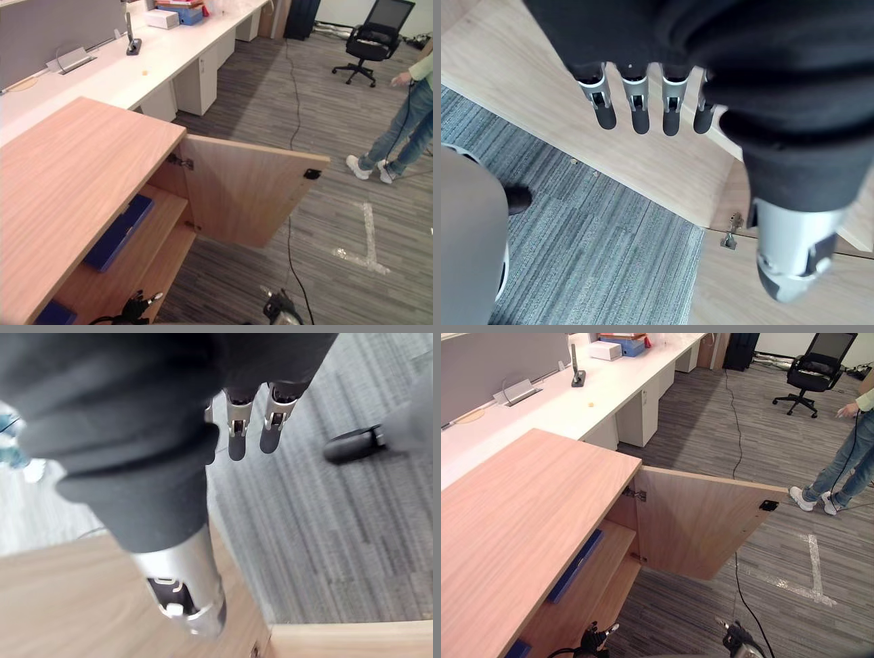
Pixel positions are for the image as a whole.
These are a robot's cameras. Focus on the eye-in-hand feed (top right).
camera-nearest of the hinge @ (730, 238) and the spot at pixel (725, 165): the hinge @ (730, 238)
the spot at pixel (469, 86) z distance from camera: 0.428 meters
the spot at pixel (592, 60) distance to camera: 0.065 meters
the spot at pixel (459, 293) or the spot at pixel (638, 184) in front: the spot at pixel (459, 293)
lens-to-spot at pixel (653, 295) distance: 0.599 meters
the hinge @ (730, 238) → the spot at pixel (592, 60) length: 0.574 meters
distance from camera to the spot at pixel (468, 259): 0.163 meters
